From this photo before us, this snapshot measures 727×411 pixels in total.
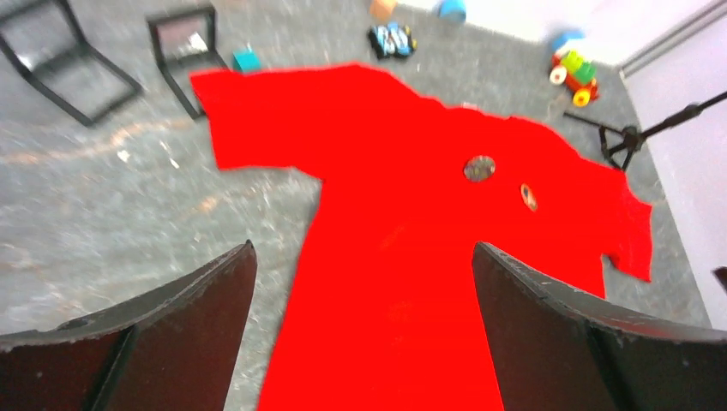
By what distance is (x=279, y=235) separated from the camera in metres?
0.411

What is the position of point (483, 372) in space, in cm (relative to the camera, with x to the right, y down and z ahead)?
(13.8, 20.0, 44.4)

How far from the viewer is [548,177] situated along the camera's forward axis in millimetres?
606

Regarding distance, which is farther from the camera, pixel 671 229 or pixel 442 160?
pixel 671 229

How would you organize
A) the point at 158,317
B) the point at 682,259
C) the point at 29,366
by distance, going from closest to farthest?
the point at 29,366, the point at 158,317, the point at 682,259

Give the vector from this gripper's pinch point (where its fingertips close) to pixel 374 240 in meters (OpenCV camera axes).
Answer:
(0.008, 0.022, 0.301)

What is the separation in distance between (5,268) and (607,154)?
84.6 centimetres

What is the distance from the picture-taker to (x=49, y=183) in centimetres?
34.4

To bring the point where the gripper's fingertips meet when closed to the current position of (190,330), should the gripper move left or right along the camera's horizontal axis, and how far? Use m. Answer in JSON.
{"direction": "left", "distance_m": 0.043}

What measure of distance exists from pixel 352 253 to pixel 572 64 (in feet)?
1.841

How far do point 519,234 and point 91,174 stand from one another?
0.530 meters

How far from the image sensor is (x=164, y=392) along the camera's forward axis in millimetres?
81

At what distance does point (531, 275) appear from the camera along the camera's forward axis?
0.356 feet

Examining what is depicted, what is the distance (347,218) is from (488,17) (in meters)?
0.499

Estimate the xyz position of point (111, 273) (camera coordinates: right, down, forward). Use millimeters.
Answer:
(-239, 62, 340)

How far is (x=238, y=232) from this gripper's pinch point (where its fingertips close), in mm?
282

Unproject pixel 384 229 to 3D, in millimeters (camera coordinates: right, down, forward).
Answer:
(18, 28, 460)

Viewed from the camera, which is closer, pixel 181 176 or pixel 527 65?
pixel 181 176

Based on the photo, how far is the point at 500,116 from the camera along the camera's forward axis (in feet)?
2.018

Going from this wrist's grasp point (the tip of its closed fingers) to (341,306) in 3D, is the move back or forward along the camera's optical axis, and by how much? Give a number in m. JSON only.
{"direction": "forward", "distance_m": 0.261}

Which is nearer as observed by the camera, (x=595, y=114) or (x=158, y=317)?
(x=158, y=317)

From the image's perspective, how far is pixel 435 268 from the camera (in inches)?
18.46

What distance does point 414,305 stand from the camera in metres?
0.441

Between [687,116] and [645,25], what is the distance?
0.987ft

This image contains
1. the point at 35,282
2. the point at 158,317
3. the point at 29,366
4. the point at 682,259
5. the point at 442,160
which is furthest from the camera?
the point at 682,259

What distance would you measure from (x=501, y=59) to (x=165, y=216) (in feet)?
1.981

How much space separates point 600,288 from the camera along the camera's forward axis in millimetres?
569
